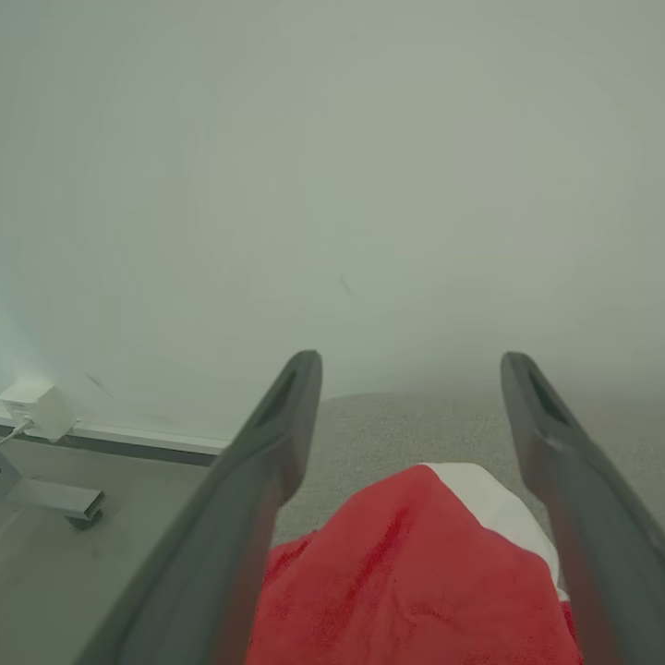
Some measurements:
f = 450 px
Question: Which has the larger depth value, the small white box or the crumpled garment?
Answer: The small white box.

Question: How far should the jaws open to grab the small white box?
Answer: 9.1 centimetres.

